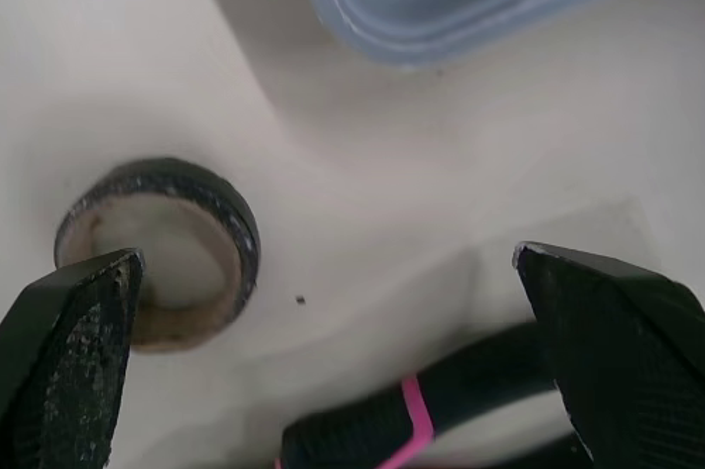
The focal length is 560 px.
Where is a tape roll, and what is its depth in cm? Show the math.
Position in the image: (160, 251)
Edges: (100, 180), (233, 321)
Apparent span = √((233 - 100)² + (321 - 180)²) = 194 px
Real span ≈ 3.7 cm
Depth = focal length × real span / apparent span = 560 × 3.7 / 194 = 10.7 cm
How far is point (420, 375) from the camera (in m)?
0.122
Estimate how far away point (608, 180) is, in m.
0.102
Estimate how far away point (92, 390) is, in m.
0.077
